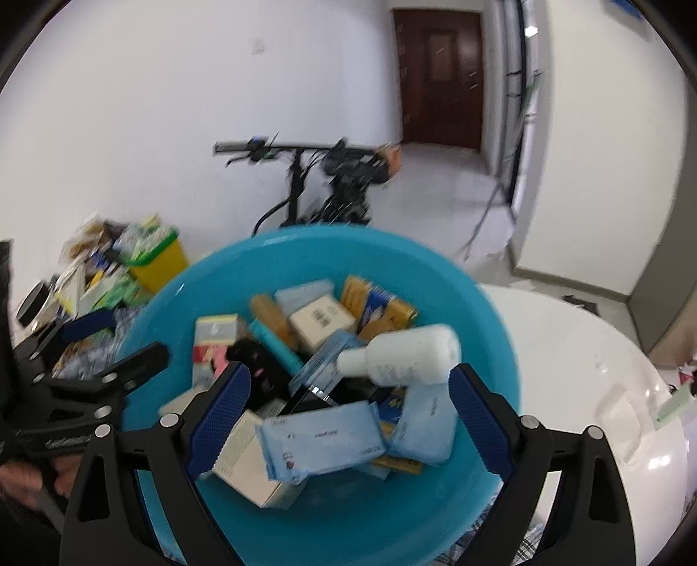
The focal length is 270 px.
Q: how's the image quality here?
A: it's brightly lit but a bit soft, with the background looking blurry.
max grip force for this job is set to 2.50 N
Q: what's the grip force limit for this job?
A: the grip force limit is 2.50 N.
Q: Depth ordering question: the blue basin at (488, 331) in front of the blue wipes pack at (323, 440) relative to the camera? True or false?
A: false
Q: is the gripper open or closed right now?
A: it's open
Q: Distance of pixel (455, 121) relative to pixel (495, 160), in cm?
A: Just about 103.7cm.
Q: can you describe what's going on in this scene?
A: a black gripper with blue pads is held over a round blue tub full of mixed items, including light blue packs, boxes and a white bottle. the tub sits on a shiny white surface, with a yellow bin of clutter off to the left. behind it there's a white wall, some black equipment with a bar on top and a dark brown door.
